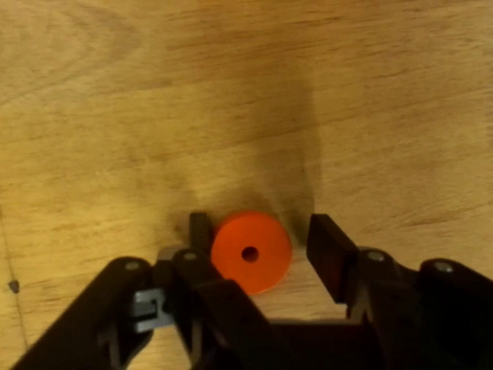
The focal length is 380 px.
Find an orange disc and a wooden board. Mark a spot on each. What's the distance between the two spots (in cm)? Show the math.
Orange disc: pixel (251, 248), depth: about 16.4 cm
Wooden board: pixel (73, 119), depth: about 16.1 cm
Gap across the image: about 9.4 cm
Depth gap = 16.4 - 16.1 = 0.3 cm
Distance = sqrt(gap across the image^2 + depth gap^2) = sqrt(9.4^2 + 0.3^2) = 9.4 cm
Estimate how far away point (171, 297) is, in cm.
11.7
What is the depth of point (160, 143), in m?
0.165
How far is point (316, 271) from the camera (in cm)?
16.0
